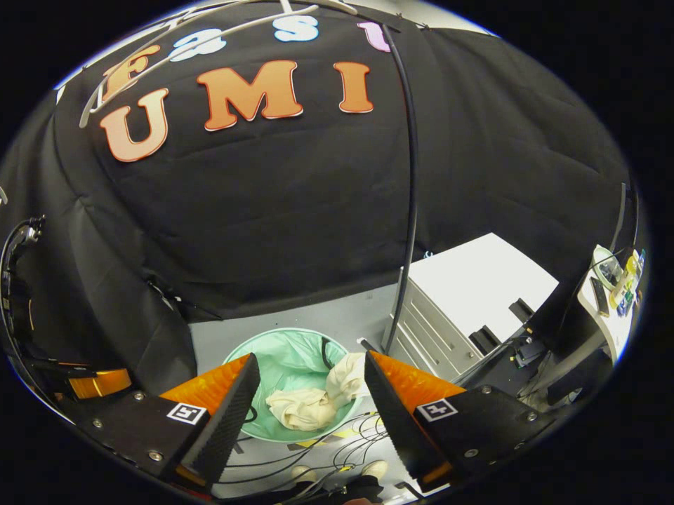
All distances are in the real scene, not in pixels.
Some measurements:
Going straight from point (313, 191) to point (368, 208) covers 0.30 metres.
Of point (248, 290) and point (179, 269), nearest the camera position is point (179, 269).
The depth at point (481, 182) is 1.08 metres.
